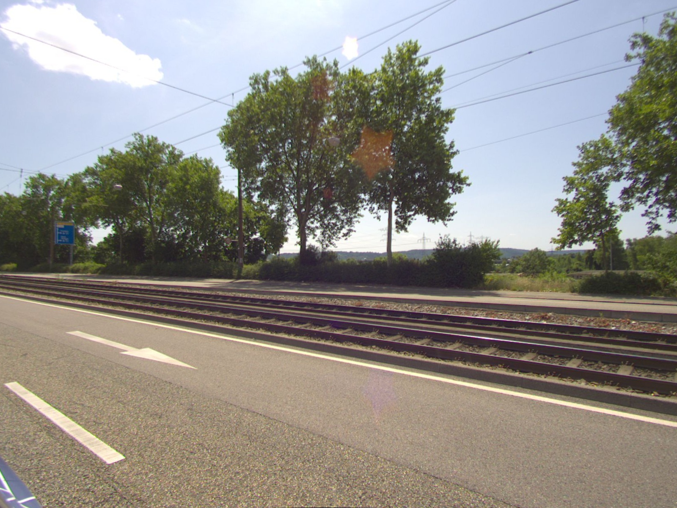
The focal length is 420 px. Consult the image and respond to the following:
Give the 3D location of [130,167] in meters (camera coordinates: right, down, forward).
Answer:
(-22.82, -9.26, 45.56)

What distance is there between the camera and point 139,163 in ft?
157

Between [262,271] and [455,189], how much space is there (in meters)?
17.9

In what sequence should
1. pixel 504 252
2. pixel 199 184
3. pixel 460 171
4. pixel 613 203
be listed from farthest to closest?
pixel 199 184
pixel 460 171
pixel 504 252
pixel 613 203

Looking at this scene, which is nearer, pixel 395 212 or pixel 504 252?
pixel 504 252

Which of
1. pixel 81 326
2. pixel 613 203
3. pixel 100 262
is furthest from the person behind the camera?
pixel 100 262

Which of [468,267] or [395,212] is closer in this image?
[468,267]

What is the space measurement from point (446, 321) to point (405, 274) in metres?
17.3

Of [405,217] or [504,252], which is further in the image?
[405,217]

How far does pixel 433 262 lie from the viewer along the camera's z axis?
29.0m

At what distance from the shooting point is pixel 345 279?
104ft

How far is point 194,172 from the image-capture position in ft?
150

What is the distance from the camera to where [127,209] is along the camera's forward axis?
46076 mm

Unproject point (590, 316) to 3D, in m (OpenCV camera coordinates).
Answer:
(6.37, 1.53, 10.85)

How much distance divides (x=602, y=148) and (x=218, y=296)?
836 inches

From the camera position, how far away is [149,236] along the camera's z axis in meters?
55.3

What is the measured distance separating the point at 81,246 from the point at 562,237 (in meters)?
81.4

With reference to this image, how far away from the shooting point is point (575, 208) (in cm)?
2163

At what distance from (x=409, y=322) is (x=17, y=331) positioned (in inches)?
343

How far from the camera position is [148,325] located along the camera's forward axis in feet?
31.8

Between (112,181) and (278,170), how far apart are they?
21017mm

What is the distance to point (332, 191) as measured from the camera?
32909 mm

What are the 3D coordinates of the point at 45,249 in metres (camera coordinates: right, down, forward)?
(-50.94, -0.78, 72.14)
